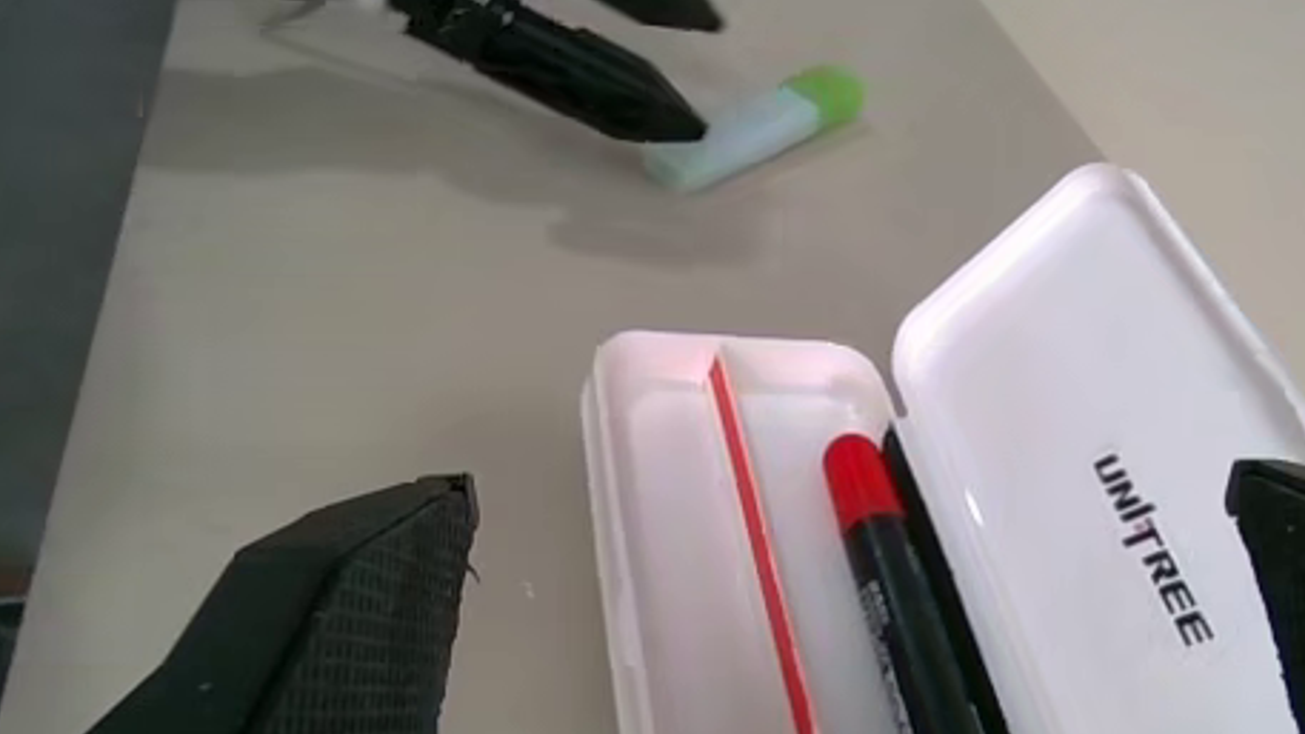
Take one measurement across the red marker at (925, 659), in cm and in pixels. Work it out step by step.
Physical size: about 1.7 cm
Edge pixels: (883, 673), (951, 651)
Size in the image = sqrt((951 - 883)^2 + (673 - 651)^2) = 71 px
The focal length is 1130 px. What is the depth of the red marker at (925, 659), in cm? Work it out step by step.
Distance from the camera = focal length * physical size / size in the image = 1130 * 1.7 / 71 = 27.1 cm
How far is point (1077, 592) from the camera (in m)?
0.270
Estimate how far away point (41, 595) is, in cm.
25.5
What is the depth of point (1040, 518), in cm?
28.5
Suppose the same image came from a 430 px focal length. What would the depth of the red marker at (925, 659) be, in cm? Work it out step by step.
Distance from the camera = focal length * physical size / size in the image = 430 * 1.7 / 71 = 10.3 cm
